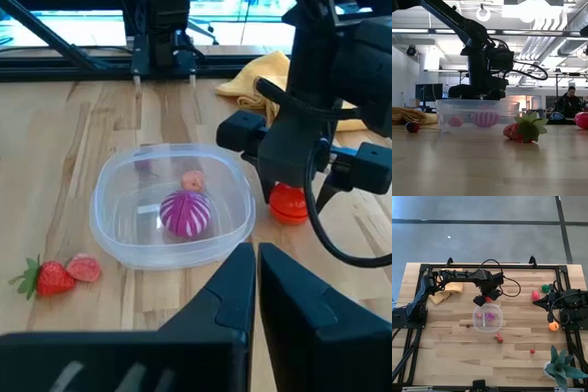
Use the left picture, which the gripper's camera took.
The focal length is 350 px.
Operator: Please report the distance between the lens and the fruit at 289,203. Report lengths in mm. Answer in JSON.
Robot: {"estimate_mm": 408}
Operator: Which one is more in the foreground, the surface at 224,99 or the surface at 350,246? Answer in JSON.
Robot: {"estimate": "surface at 350,246"}
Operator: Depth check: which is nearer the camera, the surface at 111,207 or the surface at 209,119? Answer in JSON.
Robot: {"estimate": "surface at 111,207"}
